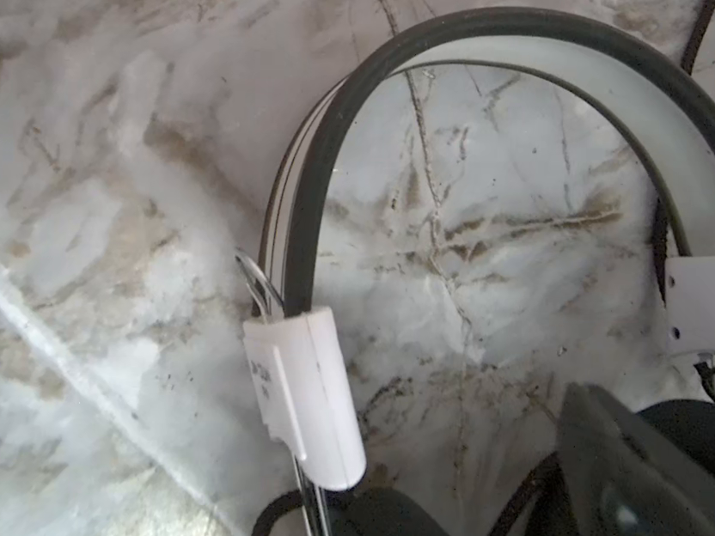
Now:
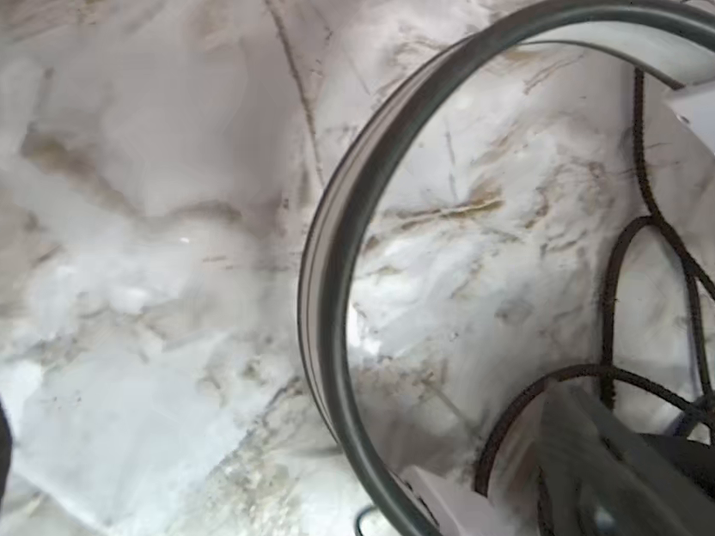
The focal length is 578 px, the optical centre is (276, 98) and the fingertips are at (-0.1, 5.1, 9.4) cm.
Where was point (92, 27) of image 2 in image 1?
[211, 22]
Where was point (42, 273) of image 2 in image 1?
[161, 257]
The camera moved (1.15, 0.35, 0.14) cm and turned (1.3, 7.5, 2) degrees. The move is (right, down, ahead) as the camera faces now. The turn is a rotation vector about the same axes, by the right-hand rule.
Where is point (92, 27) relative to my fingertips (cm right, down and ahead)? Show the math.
Same point in image 1: (211, 22)
Lens distortion: small
Without the rotation = (211, 22) rotated by (-1.3, -7.5, -2) degrees = (131, 37)
Shift in x = 131 - 92 = 39 px
Pixels from centre = 131 - 276 = -145 px
Depth = (focal length · move right - pixels from centre · move ahead) / shift = (578 · 1.15 - (-145) · 0.14) / 39 = (664.7 - (-20.3)) / 39 = 685 / 39 = 17.6 cm
Right of the camera ≈ -5.6 cm
Down from the camera ≈ -2.0 cm
From the fingertips = (right, down, depth) - fingertips = (-5.6, -2.0, 17.6) - (-0.1, 5.1, 9.4) = (-5.5, -7.1, 8.2) cm
Would the fingertips close on that exact spot? no
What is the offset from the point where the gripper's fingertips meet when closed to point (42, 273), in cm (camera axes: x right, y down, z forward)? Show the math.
Same point in image 1: (161, 257)
Lens distortion: small
Without the rotation = (161, 257) rotated by (-1.3, -7.5, -2) degrees = (85, 283)
Shift in x = 85 - 42 = 43 px
Pixels from centre = 85 - 276 = -191 px
Depth = (focal length · move right - pixels from centre · move ahead) / shift = (578 · 1.15 - (-191) · 0.14) / 43 = (664.7 - (-26.74)) / 43 = 691.44 / 43 = 16.1 cm
Right of the camera ≈ -6.5 cm
Down from the camera ≈ 4.5 cm
From the fingertips = (right, down, depth) - fingertips = (-6.5, 4.5, 16.1) - (-0.1, 5.1, 9.4) = (-6.4, -0.6, 6.7) cm
Would the fingertips close on that exact spot? no
